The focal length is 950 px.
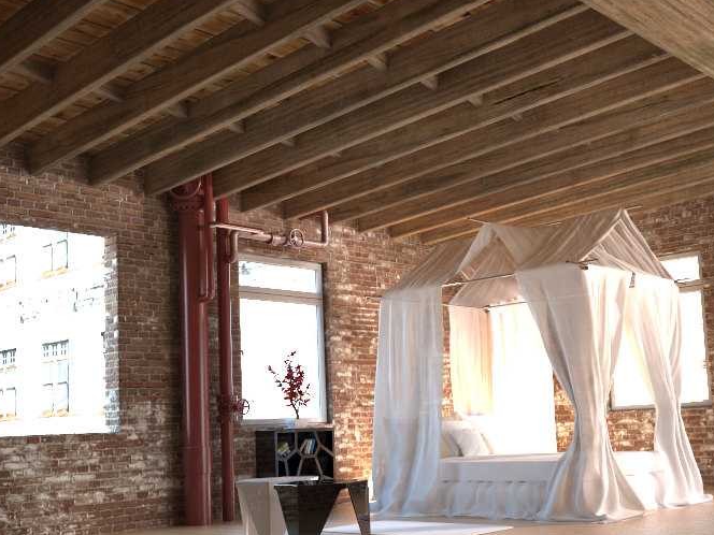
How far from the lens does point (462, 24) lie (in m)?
6.57

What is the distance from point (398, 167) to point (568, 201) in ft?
7.84

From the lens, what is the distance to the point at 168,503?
342 inches

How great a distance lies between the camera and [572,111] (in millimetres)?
7943

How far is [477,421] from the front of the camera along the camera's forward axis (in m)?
9.91

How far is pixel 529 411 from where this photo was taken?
33.0 feet

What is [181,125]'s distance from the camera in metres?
7.72

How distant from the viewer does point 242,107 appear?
7.20m

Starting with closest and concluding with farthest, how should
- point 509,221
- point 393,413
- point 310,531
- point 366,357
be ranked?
point 310,531 → point 393,413 → point 366,357 → point 509,221

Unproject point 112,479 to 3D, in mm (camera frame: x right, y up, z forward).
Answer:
(-2154, -1877, 8295)

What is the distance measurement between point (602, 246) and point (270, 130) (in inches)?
134

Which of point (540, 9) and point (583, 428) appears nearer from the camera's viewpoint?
point (540, 9)

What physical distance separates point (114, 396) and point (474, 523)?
3411 millimetres

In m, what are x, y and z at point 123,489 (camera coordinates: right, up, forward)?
(-2.07, -1.98, 8.35)

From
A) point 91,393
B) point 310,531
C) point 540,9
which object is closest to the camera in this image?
point 310,531

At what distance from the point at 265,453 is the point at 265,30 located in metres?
4.70

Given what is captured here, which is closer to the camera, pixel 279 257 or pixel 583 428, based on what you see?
pixel 583 428

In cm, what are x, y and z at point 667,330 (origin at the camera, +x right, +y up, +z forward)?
(292, -59, 888)

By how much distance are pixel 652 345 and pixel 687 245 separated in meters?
2.71

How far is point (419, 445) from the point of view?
8.77 metres

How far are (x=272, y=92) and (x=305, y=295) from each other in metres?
3.83

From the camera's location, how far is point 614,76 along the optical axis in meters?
7.11
